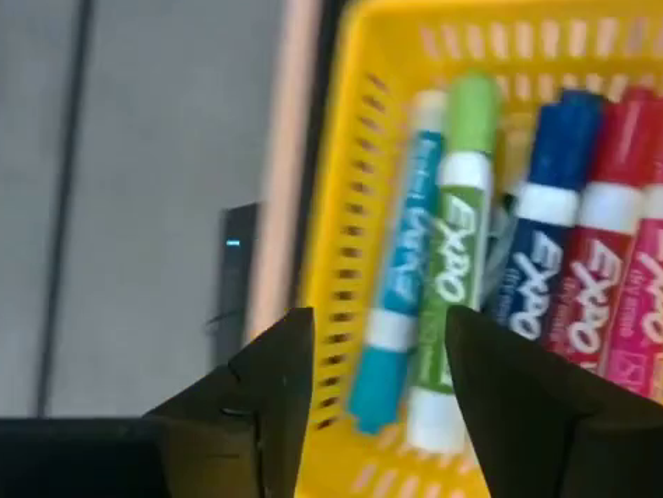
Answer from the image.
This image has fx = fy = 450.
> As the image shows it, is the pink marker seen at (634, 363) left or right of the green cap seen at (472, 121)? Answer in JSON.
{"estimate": "right"}
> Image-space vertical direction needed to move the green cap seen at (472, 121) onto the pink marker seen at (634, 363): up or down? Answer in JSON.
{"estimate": "down"}
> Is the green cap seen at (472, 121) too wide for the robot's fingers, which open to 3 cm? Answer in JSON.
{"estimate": false}
